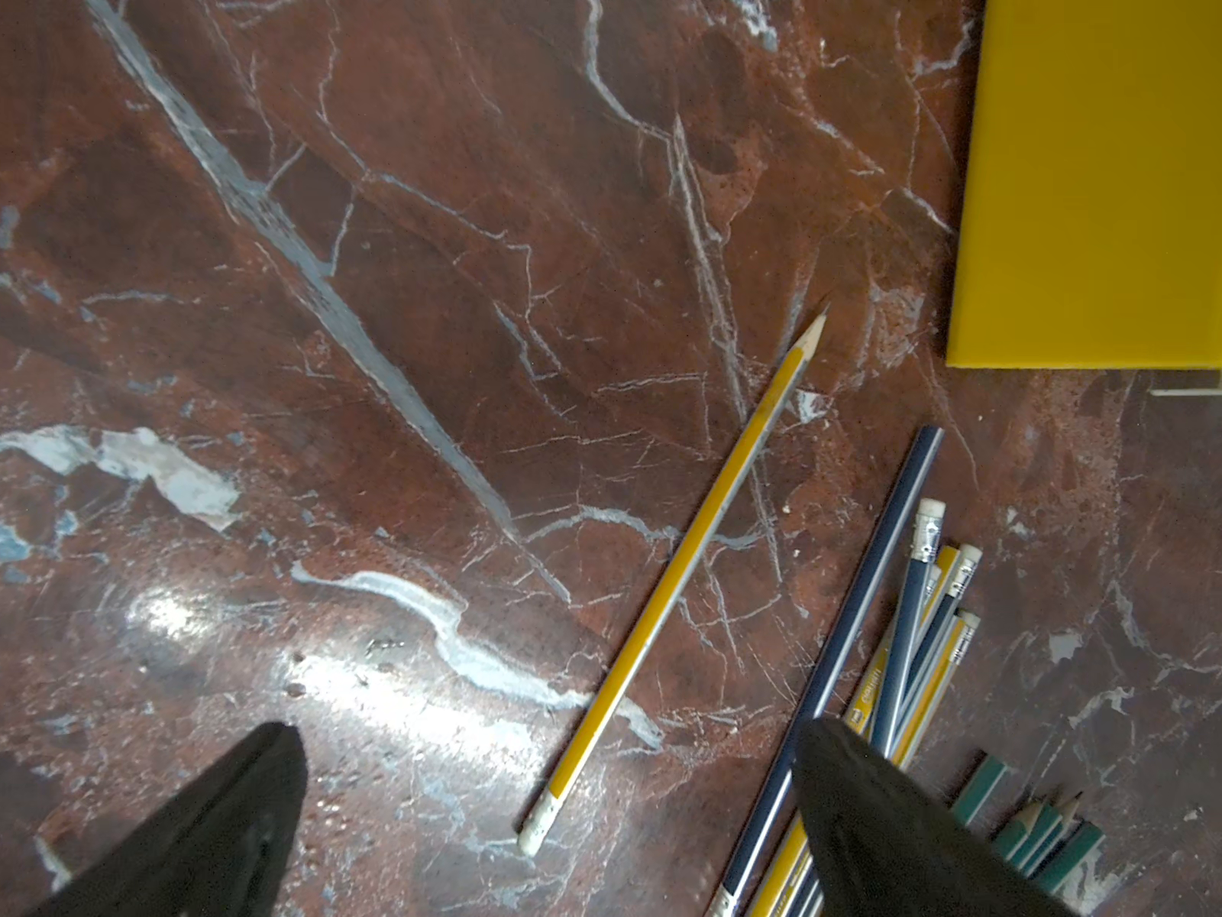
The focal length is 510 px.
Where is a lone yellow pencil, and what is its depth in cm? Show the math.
Pixel: (683, 562)
Opposite edges: (521, 851), (822, 313)
Size in pixels = √((822 − 521)² + (851 − 313)²) = 616 px
Physical size ≈ 18.4 cm
Depth = focal length × physical size ÷ size in pixels = 510 × 18.4 ÷ 616 = 15.2 cm
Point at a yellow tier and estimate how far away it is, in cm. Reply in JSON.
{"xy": [1119, 183], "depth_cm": 12.7}
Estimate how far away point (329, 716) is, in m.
0.141
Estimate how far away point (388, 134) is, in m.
0.126
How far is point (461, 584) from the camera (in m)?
0.146
